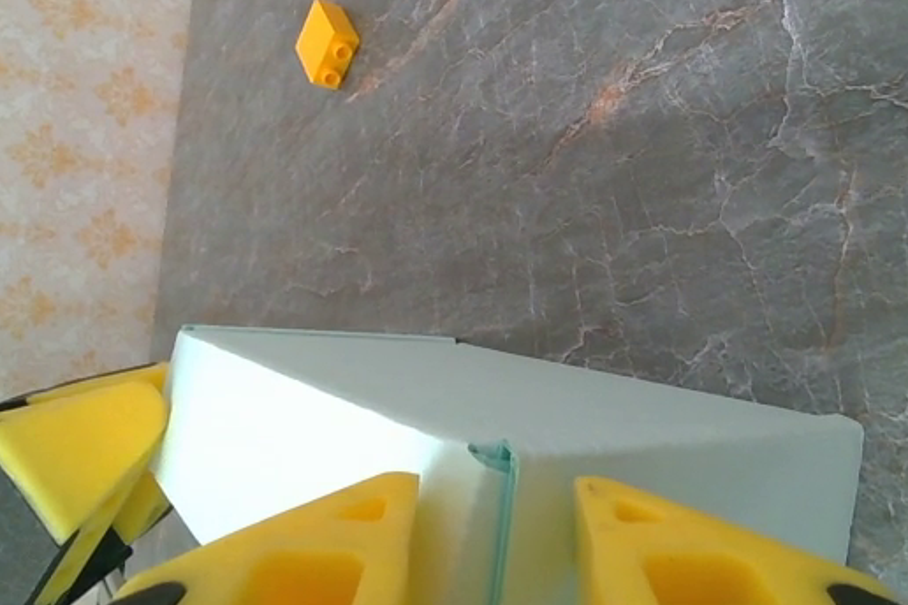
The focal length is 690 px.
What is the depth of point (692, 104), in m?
0.178
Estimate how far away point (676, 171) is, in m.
0.180
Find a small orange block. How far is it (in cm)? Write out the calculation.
Location: (329, 41)
Opposite edges: (310, 82), (342, 9)
Apparent size = √((342 - 310)² + (82 - 9)²) = 80 px
Actual size ≈ 3.9 cm
Distance from the camera = focal length · actual size / apparent size = 690 · 3.9 / 80 = 33.6 cm
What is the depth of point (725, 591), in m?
0.072
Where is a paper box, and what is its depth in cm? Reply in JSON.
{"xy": [285, 415], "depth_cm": 12.7}
